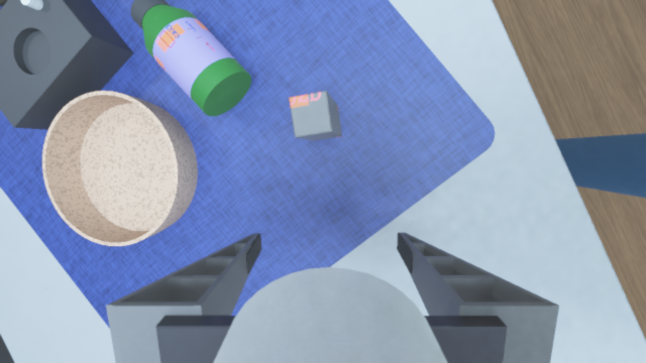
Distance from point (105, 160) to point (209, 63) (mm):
161
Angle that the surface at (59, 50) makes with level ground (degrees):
0
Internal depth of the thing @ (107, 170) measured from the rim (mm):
30
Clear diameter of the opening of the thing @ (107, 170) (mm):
127
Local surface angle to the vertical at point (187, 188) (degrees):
5
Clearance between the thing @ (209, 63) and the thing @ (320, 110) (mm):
52
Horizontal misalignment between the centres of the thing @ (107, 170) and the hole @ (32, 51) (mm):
111
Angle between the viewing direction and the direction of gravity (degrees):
11
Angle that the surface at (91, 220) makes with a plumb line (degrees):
5
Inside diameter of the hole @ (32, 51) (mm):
37
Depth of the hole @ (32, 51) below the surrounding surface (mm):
7
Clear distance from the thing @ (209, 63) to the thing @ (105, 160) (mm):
31
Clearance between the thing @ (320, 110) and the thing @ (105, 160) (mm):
109
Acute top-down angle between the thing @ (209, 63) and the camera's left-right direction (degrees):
46
